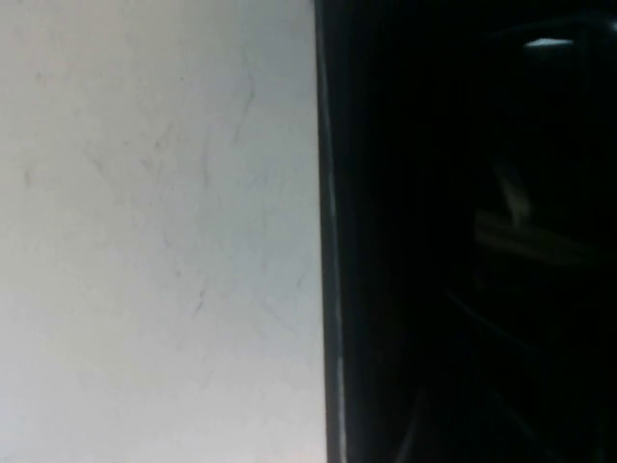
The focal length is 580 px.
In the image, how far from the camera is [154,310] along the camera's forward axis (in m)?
0.139

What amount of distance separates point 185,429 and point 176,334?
0.024m

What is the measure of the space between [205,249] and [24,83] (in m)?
0.054

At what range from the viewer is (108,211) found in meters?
0.135

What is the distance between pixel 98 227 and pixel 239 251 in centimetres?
3.3

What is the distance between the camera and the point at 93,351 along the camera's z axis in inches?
5.56

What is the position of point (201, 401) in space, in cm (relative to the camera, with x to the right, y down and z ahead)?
(-2.5, 3.8, 14.3)

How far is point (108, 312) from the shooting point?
13.9 cm

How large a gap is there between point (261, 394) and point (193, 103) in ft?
0.231

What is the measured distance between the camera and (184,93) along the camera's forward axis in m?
0.130

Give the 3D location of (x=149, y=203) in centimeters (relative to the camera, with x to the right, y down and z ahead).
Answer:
(-3.6, -0.9, 13.5)

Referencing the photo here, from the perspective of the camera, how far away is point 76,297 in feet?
0.456

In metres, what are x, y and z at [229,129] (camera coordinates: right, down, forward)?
(-0.017, -0.026, 0.131)

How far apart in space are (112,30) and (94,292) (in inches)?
2.34

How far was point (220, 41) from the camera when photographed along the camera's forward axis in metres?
0.128

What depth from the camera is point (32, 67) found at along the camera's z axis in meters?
0.130

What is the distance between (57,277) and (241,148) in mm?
53

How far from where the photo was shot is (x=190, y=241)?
136 millimetres
